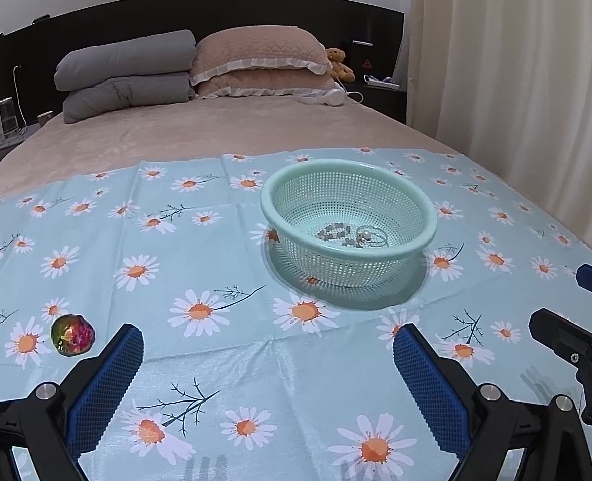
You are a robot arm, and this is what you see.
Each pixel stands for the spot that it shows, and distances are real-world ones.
The segment joining pixel <189, 51> and pixel <473, 328> has a length of 1360 mm.
For pixel <441, 222> versus pixel <73, 143>, the deeper object is pixel <73, 143>.
Pixel <319, 47> sits 1312 mm from the camera.
